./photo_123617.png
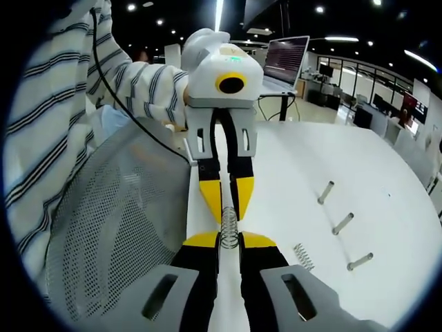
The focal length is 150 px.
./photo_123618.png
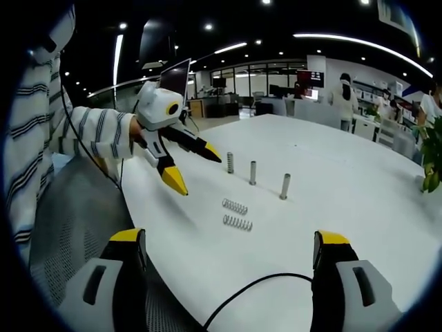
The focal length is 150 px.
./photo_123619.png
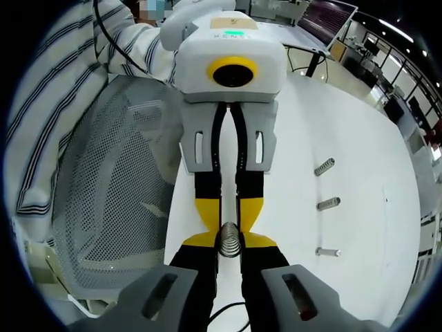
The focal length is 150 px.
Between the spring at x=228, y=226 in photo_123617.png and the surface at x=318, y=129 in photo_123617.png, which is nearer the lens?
The spring at x=228, y=226 in photo_123617.png, I think.

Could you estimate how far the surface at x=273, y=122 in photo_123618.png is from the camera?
About 927 millimeters.

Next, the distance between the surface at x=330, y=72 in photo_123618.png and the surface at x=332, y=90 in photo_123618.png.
~3614 millimeters

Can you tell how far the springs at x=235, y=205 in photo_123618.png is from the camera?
It's 284 millimeters away.

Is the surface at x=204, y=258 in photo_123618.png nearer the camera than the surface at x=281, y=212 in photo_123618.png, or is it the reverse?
Closer: the surface at x=204, y=258 in photo_123618.png

